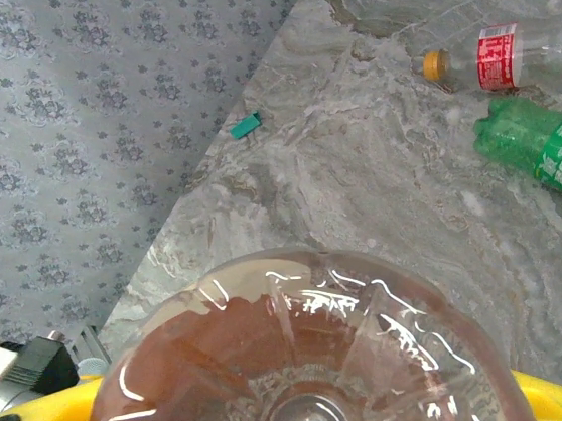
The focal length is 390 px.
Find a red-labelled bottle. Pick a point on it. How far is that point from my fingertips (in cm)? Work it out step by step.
Where the fingertips would meet: at (307, 371), depth ~ 9.3 cm
Red-labelled bottle: at (505, 56), depth ~ 37.2 cm
Ahead = object depth - fingertip depth = 37.2 - 9.3 = 27.9 cm
Right of the fingertips ~ 19.2 cm
Down from the fingertips ~ -19.4 cm
Straight-line distance = sqrt(ahead**2 + right**2 + down**2) = sqrt(27.9**2 + 19.2**2 + (-19.4)**2) = 39.0 cm
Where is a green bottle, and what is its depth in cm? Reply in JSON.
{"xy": [549, 146], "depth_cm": 32.4}
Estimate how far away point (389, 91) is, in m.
0.502
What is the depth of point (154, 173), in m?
0.669
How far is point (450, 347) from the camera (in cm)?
6.9
